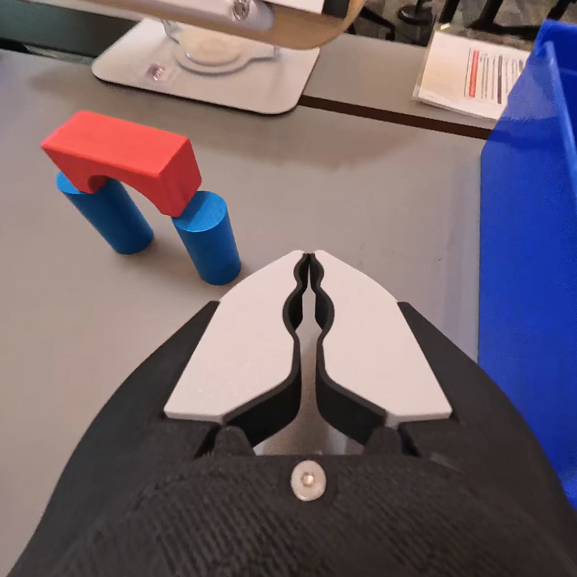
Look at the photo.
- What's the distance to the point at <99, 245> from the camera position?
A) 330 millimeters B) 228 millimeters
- B)
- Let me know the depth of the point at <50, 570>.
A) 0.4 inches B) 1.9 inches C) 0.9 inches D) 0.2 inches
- B)
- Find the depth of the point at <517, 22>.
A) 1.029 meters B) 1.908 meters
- B)
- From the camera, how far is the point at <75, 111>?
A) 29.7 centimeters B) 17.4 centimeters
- A)
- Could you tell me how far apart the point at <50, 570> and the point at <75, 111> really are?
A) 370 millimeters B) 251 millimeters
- A)
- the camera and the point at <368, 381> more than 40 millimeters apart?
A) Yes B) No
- A)
